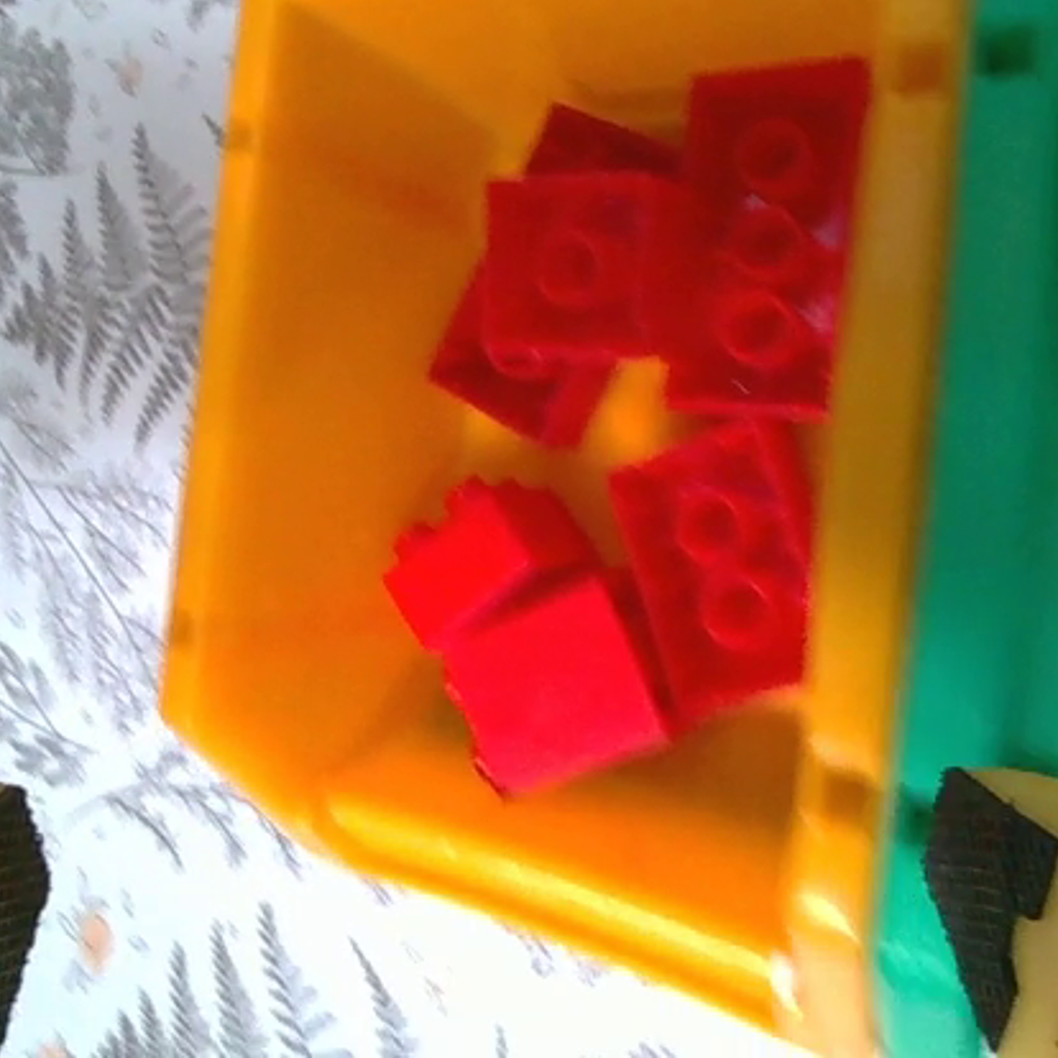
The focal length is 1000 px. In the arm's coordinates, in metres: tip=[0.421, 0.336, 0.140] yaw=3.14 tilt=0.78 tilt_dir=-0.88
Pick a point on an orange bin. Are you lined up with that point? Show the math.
Orange bin: pixel (410, 47)
Spot straight below the gripper: (774, 703)
Error right in the image ≈ -0.050 m
Error up in the image ≈ 0.121 m
Image right, in the arm's axes = (cos(yaw), sin(yaw)) = (cos(3.14), sin(3.14)) = (-1.000, 0.002)
Image up, in the arm's axes = (-sin(yaw), cos(yaw)) = (-0.002, -1.000)
Move = error right * image right + error up * image up = -0.050 * (-1.000, 0.002) + 0.121 * (-0.002, -1.000) = (0.050, -0.121) m
Target = tip + move = (0.421, 0.336) + (0.050, -0.121) = (0.471, 0.215) m
Length of the move = sqrt(0.050^2 + (-0.121)^2) = 0.131 m
Lined up (within 0.02 m)? 0.131 >= 0.02, so no
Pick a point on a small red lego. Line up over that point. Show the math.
Small red lego: pixel (543, 394)
Spot straight below the gripper: (774, 703)
Error right in the image ≈ -0.043 m
Error up in the image ≈ 0.059 m
Image right, in the arm's axes = (cos(yaw), sin(yaw)) = (cos(3.14), sin(3.14)) = (-1.000, 0.002)
Image up, in the arm's axes = (-sin(yaw), cos(yaw)) = (-0.002, -1.000)
Move = error right * image right + error up * image up = -0.043 * (-1.000, 0.002) + 0.059 * (-0.002, -1.000) = (0.043, -0.059) m
Target = tip + move = (0.421, 0.336) + (0.043, -0.059) = (0.464, 0.277) m
Length of the move = sqrt(0.043^2 + (-0.059)^2) = 0.073 m
Already lined up (within 0.02 m)? 0.073 >= 0.02, so no
